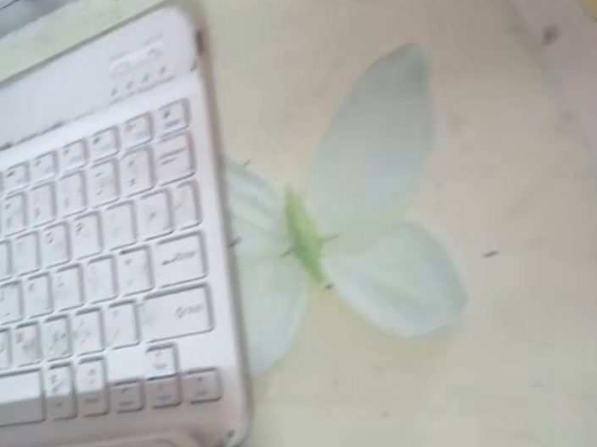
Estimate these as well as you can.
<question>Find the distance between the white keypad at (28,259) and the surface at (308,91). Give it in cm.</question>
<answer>14.0 centimeters</answer>
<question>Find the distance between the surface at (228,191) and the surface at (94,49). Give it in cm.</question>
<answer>8.9 centimeters</answer>
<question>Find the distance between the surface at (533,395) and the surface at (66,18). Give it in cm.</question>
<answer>23.5 centimeters</answer>
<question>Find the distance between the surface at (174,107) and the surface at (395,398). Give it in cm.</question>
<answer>12.5 centimeters</answer>
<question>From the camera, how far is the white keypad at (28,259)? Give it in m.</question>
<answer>0.243 meters</answer>
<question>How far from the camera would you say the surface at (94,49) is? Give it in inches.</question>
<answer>9.3 inches</answer>
